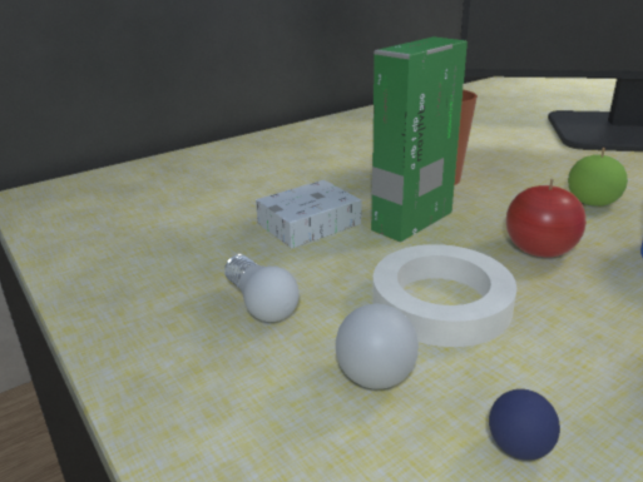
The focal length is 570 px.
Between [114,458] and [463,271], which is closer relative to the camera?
[114,458]

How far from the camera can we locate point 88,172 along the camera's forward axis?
0.769 meters

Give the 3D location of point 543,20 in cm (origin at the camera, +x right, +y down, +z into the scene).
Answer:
(31.4, -31.2, 79.9)

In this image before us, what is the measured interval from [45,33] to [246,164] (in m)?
0.295

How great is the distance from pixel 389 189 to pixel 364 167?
0.206 m

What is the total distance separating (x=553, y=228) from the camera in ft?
1.667

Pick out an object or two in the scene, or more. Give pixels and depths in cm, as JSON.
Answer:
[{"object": "bulb", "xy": [263, 288], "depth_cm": 44.2}, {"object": "box", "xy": [415, 134], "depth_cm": 53.4}, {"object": "ball", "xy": [376, 346], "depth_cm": 36.7}]

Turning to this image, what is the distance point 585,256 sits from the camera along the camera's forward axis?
54.8 centimetres

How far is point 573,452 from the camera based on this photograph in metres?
0.348

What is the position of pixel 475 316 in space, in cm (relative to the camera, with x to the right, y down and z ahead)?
(11.5, 5.6, 42.9)

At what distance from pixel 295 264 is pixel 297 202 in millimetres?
83

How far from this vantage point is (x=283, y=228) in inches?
22.52

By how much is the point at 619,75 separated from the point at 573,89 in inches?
11.18

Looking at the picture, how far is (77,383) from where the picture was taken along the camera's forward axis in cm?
41.0

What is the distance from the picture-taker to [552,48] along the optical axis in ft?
2.673

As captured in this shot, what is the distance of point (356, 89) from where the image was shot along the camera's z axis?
1.023 m

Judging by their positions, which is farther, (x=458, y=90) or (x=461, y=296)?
(x=458, y=90)

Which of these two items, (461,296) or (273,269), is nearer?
(273,269)
